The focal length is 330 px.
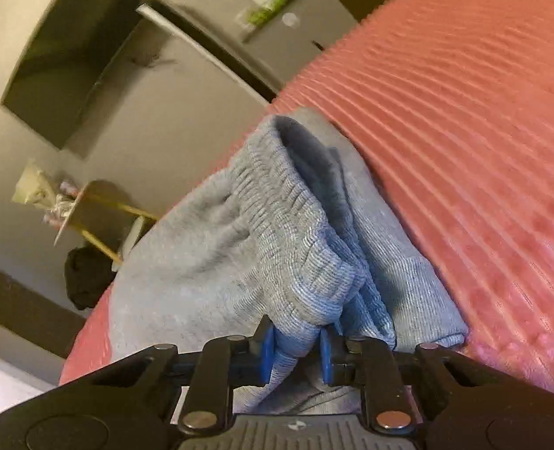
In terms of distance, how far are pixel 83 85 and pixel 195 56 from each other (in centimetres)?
66.7

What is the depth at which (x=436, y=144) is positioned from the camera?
19.7cm

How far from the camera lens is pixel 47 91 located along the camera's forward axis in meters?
1.46

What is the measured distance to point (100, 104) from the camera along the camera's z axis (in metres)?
1.68

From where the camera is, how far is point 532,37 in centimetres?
16.6

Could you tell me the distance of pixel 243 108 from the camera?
1.82m

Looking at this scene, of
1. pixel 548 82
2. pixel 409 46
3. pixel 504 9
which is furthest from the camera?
pixel 409 46

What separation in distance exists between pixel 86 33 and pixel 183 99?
73.4cm

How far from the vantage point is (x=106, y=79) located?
5.240 ft

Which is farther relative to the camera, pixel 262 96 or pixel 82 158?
pixel 82 158

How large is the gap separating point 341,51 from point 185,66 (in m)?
1.51

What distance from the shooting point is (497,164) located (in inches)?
6.02

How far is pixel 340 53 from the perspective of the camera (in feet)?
1.34

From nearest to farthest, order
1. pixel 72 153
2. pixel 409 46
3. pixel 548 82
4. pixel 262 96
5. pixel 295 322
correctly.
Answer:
pixel 295 322 < pixel 548 82 < pixel 409 46 < pixel 262 96 < pixel 72 153

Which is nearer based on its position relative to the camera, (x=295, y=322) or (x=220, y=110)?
(x=295, y=322)

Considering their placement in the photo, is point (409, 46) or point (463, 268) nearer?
point (463, 268)

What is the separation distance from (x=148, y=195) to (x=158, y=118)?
1.763 ft

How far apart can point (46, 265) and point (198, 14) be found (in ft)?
7.40

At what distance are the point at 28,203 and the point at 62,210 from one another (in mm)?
294

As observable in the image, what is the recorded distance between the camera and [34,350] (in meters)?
2.63

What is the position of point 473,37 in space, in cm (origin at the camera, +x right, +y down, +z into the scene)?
(17.3, -17.6, 22.1)

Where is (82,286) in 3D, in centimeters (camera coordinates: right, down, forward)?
(-133.4, 38.9, 191.5)

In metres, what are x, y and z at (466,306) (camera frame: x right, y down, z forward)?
(0.087, 0.037, 0.129)
